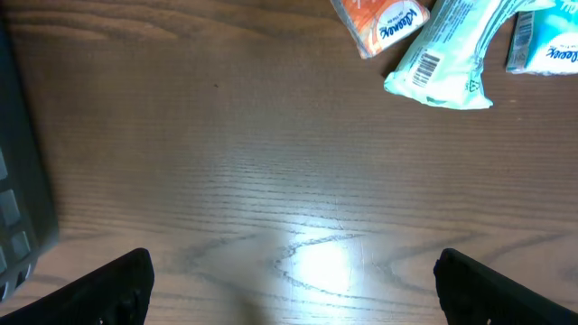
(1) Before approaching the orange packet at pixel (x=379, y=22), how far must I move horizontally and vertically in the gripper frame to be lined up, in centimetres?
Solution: right: 6.4 centimetres, up: 7.1 centimetres
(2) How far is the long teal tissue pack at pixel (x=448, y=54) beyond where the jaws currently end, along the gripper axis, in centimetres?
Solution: about 15.2 centimetres
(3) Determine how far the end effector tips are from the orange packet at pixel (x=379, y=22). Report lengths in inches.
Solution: about 7.3 inches
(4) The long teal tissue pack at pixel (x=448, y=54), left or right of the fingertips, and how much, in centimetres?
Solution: right: 11.4 centimetres
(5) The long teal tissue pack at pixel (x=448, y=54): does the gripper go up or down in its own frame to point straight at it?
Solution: up
